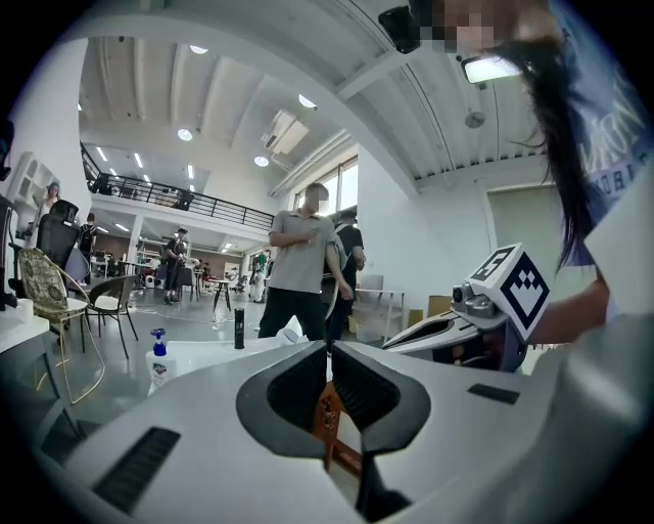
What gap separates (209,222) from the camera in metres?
4.458

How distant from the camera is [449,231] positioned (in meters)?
1.878

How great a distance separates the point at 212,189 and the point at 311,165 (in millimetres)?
3625

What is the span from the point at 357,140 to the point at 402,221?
149.5cm

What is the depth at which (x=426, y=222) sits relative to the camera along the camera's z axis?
2.129m

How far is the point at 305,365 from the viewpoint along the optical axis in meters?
0.078

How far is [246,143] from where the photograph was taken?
4165 mm

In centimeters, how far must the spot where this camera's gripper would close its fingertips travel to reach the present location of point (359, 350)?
2.2

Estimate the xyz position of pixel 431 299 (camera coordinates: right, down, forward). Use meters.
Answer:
(1.466, 0.504, 1.973)

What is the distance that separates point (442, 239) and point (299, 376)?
252.4 centimetres

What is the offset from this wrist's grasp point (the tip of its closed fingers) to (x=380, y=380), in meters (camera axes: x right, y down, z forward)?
(0.015, 0.000, -0.050)

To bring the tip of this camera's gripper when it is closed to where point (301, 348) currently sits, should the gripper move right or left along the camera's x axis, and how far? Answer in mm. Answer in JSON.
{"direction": "left", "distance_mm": 26}

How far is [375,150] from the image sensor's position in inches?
60.69

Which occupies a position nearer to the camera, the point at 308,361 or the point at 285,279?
the point at 308,361

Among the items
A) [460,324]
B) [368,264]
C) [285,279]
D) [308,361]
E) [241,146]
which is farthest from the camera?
[241,146]

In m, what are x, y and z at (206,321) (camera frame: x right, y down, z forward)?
(-1.941, 0.907, 1.982)

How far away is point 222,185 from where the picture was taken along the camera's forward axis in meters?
4.599

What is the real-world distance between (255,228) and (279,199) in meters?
1.666

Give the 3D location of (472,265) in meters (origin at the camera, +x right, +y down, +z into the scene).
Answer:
(1.881, 0.015, 1.618)

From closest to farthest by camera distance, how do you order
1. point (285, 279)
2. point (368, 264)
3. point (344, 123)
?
point (285, 279) < point (344, 123) < point (368, 264)

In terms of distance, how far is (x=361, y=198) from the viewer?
122.15 inches

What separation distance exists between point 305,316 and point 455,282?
2029 millimetres

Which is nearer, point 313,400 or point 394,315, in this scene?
point 313,400

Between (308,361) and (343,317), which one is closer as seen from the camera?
(308,361)

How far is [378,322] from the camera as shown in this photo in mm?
2145

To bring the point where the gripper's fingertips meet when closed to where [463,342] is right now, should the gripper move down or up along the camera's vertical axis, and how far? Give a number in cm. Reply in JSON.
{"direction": "down", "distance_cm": 2.0}
